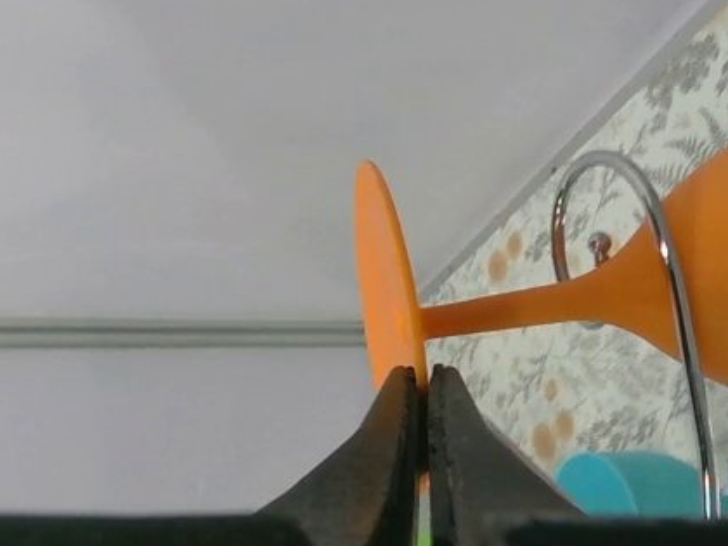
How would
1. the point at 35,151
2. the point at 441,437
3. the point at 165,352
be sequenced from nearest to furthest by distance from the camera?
1. the point at 441,437
2. the point at 35,151
3. the point at 165,352

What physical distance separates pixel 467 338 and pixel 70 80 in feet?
1.685

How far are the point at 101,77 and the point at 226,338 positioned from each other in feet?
1.637

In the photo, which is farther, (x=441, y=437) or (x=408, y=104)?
(x=408, y=104)

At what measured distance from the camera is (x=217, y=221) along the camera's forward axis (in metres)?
0.783

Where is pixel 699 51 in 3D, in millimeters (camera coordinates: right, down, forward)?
(266, -176, 574)

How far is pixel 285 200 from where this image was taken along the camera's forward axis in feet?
2.504

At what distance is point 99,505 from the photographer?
0.892m

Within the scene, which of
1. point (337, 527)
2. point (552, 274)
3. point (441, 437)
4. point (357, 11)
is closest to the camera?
point (337, 527)

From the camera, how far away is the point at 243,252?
2.796 ft

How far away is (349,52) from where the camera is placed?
586 mm

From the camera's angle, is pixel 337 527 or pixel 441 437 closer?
pixel 337 527

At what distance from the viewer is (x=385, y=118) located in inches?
26.25

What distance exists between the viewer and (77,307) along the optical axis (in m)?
0.913

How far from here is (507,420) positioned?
0.805 meters

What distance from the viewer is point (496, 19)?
0.574 m

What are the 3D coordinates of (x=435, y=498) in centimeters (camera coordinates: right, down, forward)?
(0.8, 2.5, 8.1)

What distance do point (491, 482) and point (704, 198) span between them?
0.365ft

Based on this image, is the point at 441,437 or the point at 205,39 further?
the point at 205,39

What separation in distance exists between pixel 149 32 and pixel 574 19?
1.047 ft

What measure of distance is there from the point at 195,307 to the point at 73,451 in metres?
0.218

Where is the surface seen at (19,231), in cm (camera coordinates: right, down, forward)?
(-33.0, -3.9, 75.3)

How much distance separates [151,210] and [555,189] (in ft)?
1.305
